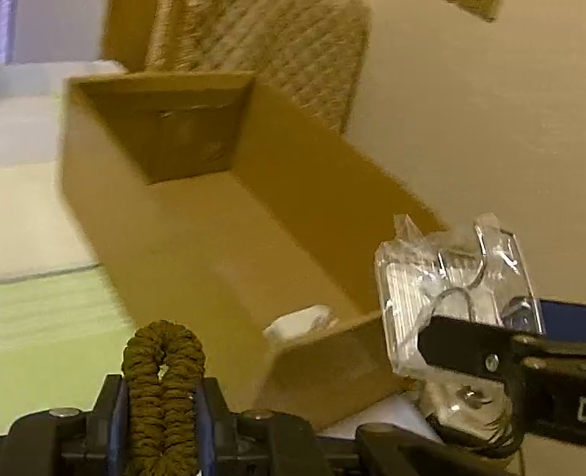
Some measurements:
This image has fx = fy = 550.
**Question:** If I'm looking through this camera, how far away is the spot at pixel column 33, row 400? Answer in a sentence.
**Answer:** The spot at pixel column 33, row 400 sits about 34.0 cm away.

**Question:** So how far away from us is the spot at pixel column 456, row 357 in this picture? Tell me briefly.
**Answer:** Estimated at 18.9 cm.

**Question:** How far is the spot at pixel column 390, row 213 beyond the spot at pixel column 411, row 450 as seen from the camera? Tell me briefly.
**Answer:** 38.7 cm more distance.

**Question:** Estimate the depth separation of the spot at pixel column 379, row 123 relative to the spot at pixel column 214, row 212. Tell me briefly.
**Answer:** 48.0 cm, approximately.

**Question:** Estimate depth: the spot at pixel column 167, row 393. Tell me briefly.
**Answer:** Maybe 13.8 cm.

